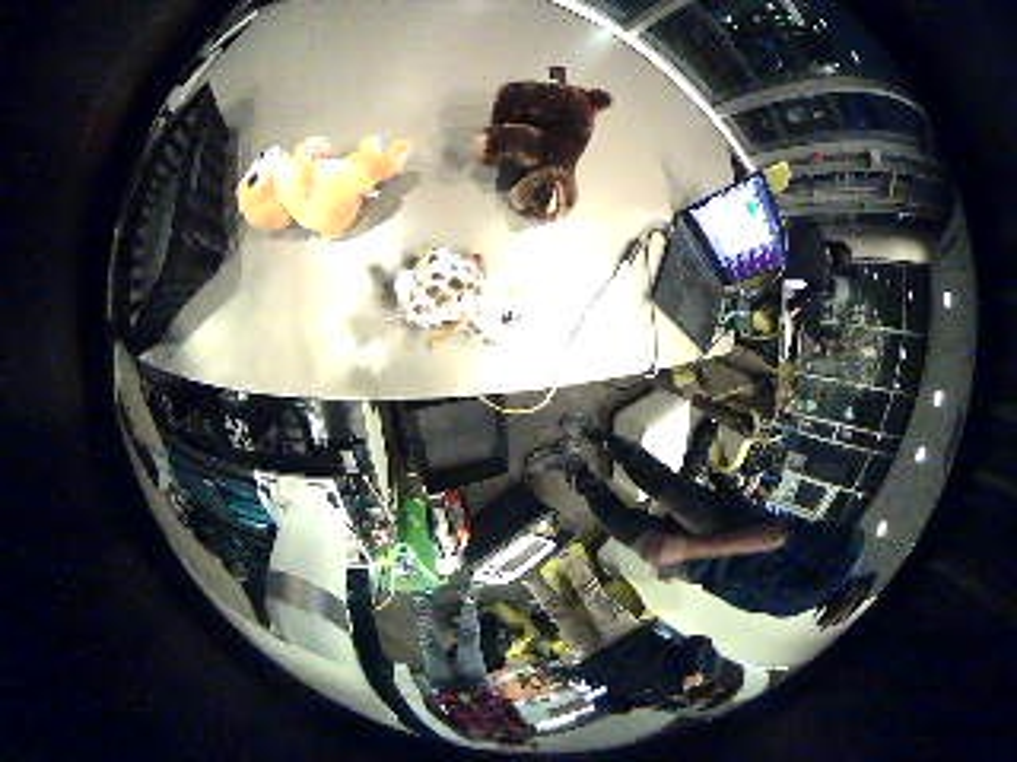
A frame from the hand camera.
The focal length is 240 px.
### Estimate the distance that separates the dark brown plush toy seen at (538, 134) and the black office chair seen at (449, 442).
111.8 centimetres

